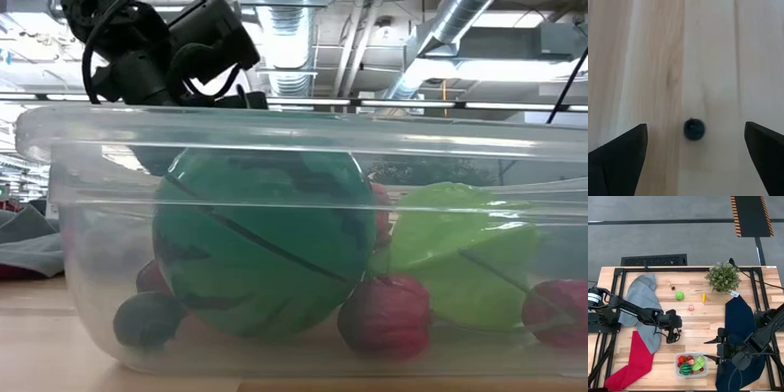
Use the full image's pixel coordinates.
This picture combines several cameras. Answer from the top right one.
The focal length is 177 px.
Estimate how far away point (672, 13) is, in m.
0.149
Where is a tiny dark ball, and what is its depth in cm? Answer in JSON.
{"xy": [693, 129], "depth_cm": 12.3}
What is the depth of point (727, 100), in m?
0.134
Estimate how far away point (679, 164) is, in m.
0.120
